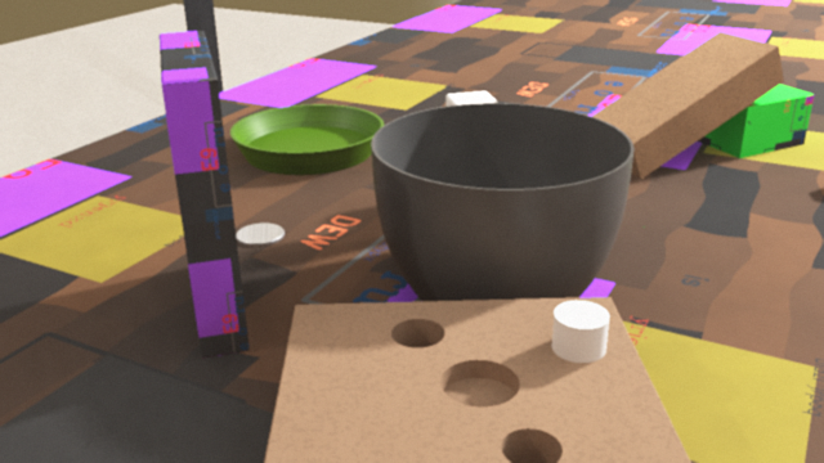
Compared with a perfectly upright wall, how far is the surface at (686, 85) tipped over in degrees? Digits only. 67
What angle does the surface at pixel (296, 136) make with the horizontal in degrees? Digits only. 0
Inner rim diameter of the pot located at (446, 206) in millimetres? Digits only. 107
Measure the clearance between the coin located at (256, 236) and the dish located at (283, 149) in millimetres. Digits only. 67
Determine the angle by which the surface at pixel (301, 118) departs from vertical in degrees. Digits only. 26
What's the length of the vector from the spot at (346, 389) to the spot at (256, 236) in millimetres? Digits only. 175
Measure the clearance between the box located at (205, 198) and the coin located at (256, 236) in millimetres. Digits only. 17
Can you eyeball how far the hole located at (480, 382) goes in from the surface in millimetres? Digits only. 7
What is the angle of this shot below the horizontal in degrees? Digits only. 26
